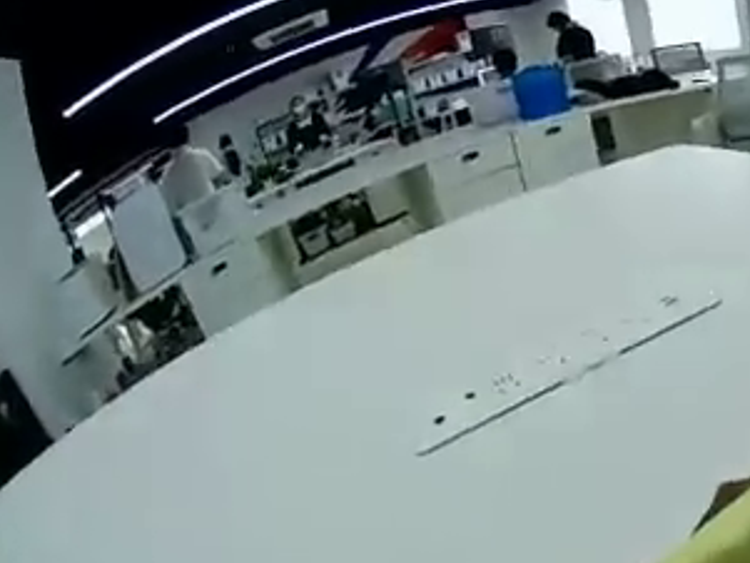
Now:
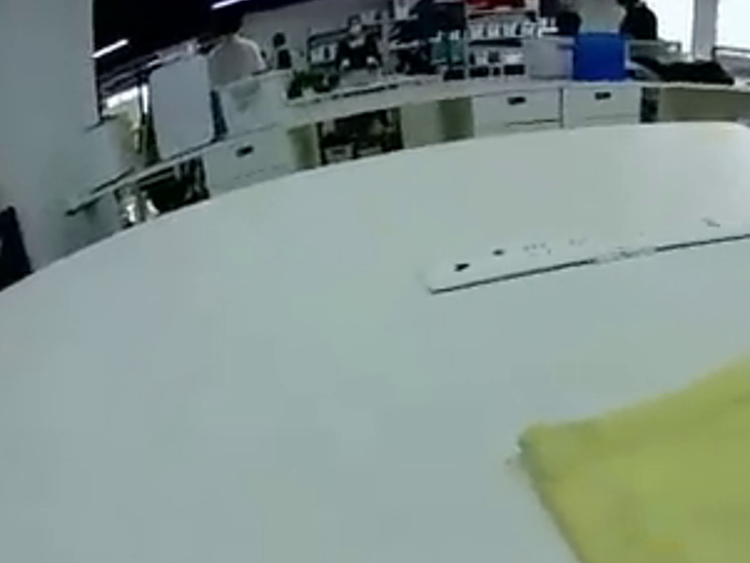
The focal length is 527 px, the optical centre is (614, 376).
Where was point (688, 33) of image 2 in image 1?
[626, 39]
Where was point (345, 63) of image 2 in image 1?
[298, 147]
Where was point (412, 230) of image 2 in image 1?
[390, 370]
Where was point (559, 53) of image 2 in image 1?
[501, 97]
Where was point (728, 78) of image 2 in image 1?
[673, 81]
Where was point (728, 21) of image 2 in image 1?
[661, 19]
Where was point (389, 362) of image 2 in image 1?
[399, 545]
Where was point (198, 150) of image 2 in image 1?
[174, 276]
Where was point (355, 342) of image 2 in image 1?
[363, 525]
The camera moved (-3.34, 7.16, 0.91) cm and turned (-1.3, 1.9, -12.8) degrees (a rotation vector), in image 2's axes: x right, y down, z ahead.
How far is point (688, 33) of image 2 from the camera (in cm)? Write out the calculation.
Match in image 1: (626, 39)
Lens distortion: too large to triangulate
Depth by eye ≈ 562.3 cm
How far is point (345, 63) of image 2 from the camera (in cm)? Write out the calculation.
Match in image 1: (298, 147)
Lens distortion: too large to triangulate
Depth by eye ≈ 434.2 cm
